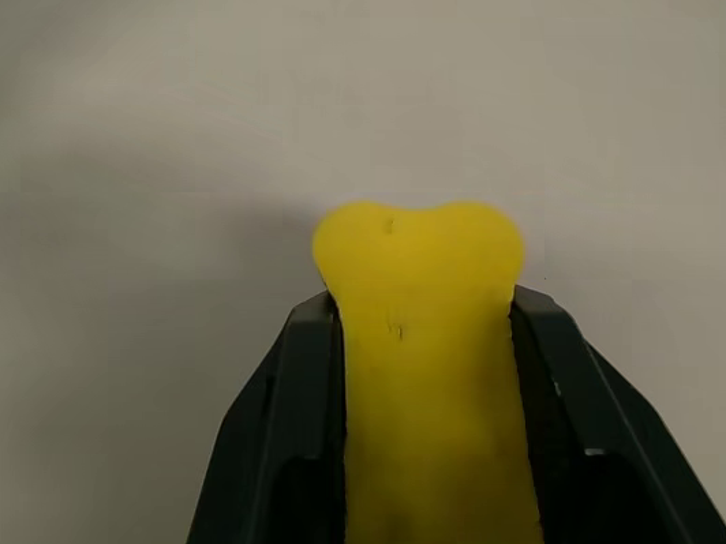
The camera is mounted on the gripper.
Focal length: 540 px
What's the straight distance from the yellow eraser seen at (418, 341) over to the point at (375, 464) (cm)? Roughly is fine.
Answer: 2 centimeters
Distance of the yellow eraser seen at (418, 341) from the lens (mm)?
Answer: 84 millimeters
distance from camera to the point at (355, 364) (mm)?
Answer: 83 millimeters
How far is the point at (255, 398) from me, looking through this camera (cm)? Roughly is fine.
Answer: 7 centimeters
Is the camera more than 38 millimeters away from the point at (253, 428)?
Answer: yes
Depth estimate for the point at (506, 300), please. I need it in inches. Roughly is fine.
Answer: 3 inches
